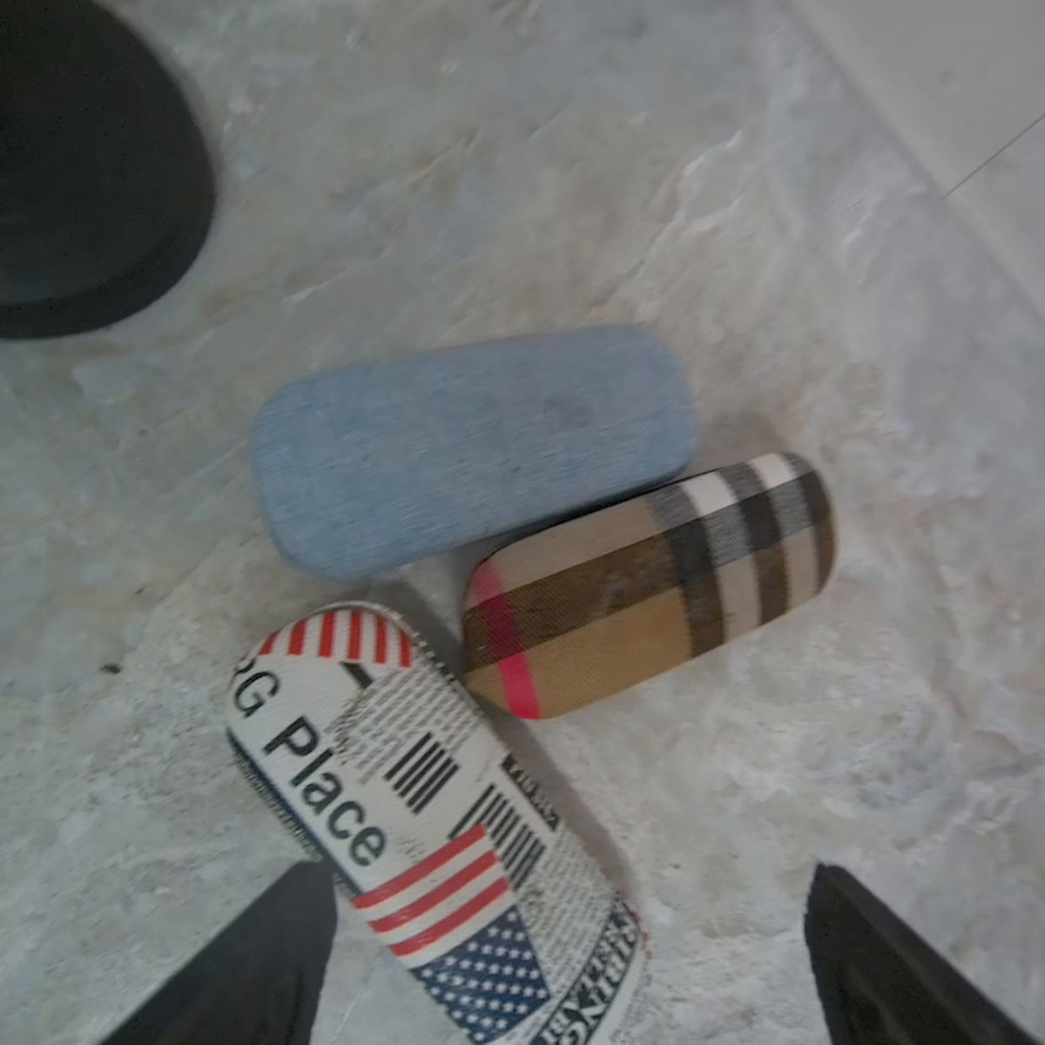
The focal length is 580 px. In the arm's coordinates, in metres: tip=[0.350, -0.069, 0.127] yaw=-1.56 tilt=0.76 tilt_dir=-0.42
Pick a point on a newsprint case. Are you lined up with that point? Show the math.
Newsprint case: at (433, 813)
Spot straight below the gripper: (468, 791)
Offset right in the image ≈ -0.010 m
Offset up in the image ≈ -0.005 m
Image right, in the arm's axes = (cos(yaw), sin(yaw)) = (cos(-1.56), sin(-1.56)) = (0.011, -1.000)
Image up, in the arm's axes = (-sin(yaw), cos(yaw)) = (1.000, 0.011)
Move = offset right × image right + offset up × image up = -0.010 × (0.011, -1.000) + (-0.005) × (1.000, 0.011) = (-0.005, 0.010) m
New position = tip + move = (0.350, -0.069) + (-0.005, 0.010) = (0.345, -0.059) m
Distance to move = √((-0.005)² + 0.010²) = 0.011 m
Lined up (within 0.02 m)? 0.011 < 0.02, so yes
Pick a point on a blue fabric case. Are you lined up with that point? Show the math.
Blue fabric case: at (478, 449)
Spot straight below the gripper: (468, 791)
Offset right in the image ≈ -0.001 m
Offset up in the image ≈ 0.098 m
Image right, in the arm's axes = (cos(yaw), sin(yaw)) = (cos(-1.56), sin(-1.56)) = (0.011, -1.000)
Image up, in the arm's axes = (-sin(yaw), cos(yaw)) = (1.000, 0.011)
Move = offset right × image right + offset up × image up = -0.001 × (0.011, -1.000) + 0.098 × (1.000, 0.011) = (0.098, 0.002) m
New position = tip + move = (0.350, -0.069) + (0.098, 0.002) = (0.448, -0.067) m
Distance to move = √(0.098² + 0.002²) = 0.098 m
Lined up (within 0.02 m)? 0.098 ≥ 0.02, so no
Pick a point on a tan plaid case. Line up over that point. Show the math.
Tan plaid case: at (648, 588)
Spot straight below the gripper: (468, 791)
Offset right in the image ≈ 0.059 m
Offset up in the image ≈ 0.058 m
Image right, in the arm's axes = (cos(yaw), sin(yaw)) = (cos(-1.56), sin(-1.56)) = (0.011, -1.000)
Image up, in the arm's axes = (-sin(yaw), cos(yaw)) = (1.000, 0.011)
Move = offset right × image right + offset up × image up = 0.059 × (0.011, -1.000) + 0.058 × (1.000, 0.011) = (0.059, -0.058) m
New position = tip + move = (0.350, -0.069) + (0.059, -0.058) = (0.409, -0.127) m
Distance to move = √(0.059² + (-0.058)²) = 0.083 m
Lined up already (within 0.02 m)? 0.083 ≥ 0.02, so no
